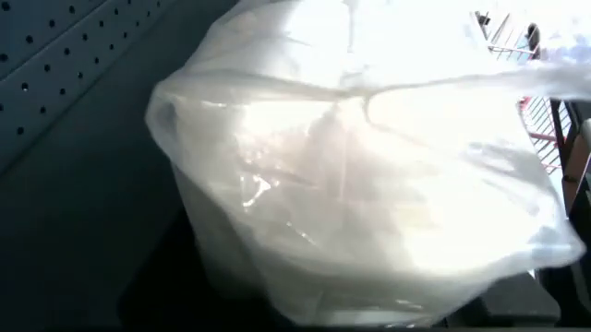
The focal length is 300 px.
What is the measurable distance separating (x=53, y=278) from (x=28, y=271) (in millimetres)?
18

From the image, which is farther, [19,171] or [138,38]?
[138,38]

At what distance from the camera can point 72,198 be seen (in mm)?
230

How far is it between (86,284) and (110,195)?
0.223 ft

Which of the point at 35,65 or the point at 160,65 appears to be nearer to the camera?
the point at 35,65

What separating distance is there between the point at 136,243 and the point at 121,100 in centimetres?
14.2

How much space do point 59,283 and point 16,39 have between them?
18.0cm

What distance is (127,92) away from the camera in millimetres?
289

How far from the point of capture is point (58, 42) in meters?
0.252

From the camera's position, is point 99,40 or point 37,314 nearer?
point 37,314

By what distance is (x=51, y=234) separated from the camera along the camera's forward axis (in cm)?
21.4

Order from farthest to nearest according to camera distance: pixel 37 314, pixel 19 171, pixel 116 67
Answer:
1. pixel 116 67
2. pixel 19 171
3. pixel 37 314

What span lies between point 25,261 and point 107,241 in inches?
1.94

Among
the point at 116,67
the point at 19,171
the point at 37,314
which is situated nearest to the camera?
the point at 37,314

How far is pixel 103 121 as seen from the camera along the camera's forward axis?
0.269 meters

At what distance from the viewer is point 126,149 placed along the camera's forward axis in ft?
0.849

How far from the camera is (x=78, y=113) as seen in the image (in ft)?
0.877

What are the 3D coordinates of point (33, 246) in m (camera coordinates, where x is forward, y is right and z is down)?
(0.208, -0.179, 0.055)

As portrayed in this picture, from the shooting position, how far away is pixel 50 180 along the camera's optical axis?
0.235 meters

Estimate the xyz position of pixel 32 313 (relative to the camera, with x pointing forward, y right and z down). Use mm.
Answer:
(187, -161, 90)

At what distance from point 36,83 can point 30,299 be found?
16.2 cm

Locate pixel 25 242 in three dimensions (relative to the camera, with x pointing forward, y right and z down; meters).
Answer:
(0.209, -0.186, 0.052)

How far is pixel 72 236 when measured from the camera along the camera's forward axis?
0.215 m
